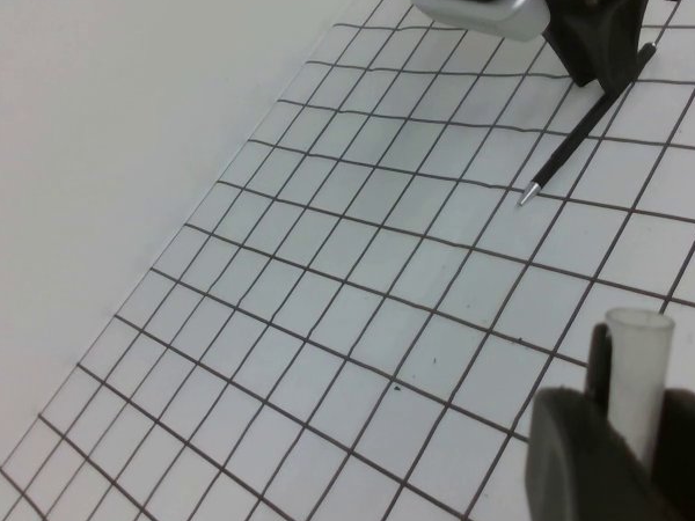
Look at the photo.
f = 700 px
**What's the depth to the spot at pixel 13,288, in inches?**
20.1 in, roughly.

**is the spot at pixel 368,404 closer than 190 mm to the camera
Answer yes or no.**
No

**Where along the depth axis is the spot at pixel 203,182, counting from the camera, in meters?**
Depth: 0.612 m.

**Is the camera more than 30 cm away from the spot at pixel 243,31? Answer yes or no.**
Yes

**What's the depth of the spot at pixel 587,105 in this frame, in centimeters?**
I'd estimate 45.9 cm.

